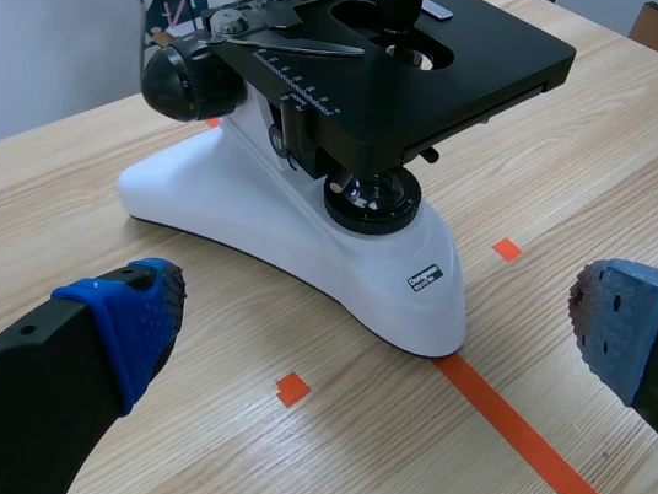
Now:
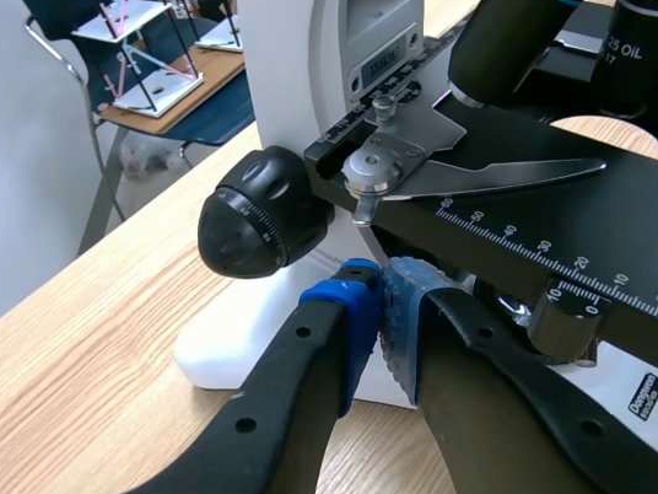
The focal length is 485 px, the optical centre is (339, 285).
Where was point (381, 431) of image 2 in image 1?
[250, 279]
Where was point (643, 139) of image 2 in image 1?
[553, 144]
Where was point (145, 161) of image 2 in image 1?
hidden
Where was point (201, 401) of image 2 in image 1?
[131, 228]
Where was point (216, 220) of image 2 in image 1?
[155, 64]
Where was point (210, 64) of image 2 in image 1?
hidden
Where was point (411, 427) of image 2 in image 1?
[275, 282]
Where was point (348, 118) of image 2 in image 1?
[239, 2]
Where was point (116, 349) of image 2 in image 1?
[81, 180]
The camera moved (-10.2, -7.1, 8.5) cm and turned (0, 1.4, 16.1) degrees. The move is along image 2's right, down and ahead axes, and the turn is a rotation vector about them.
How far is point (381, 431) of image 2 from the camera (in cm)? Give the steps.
Match in image 1: (250, 279)
Lens distortion: small
With the camera's turn undone = (250, 279) rotated by (0, -1.4, -16.1) degrees = (240, 306)
Disparity in x = 240 - 381 = -141 px
Pixels from centre = 240 - 339 = -99 px
Depth = (focal length · move right - pixels from centre · move ahead) / disparity = (485 · (-10.2) - (-99) · 8.5) / (-141) = (-4947 - (-841.5)) / (-141) = -4105.5 / (-141) = 29.1 cm
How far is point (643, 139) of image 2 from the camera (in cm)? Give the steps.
Match in image 1: (553, 144)
Lens distortion: small
With the camera's turn undone = (553, 144) rotated by (0, -1.4, -16.1) degrees = (492, 94)
Disparity in x = 492 - 643 = -151 px
Pixels from centre = 492 - 339 = 153 px
Depth = (focal length · move right - pixels from centre · move ahead) / disparity = (485 · (-10.2) - 153 · 8.5) / (-151) = (-4947 - 1300.5) / (-151) = -6247.5 / (-151) = 41.4 cm
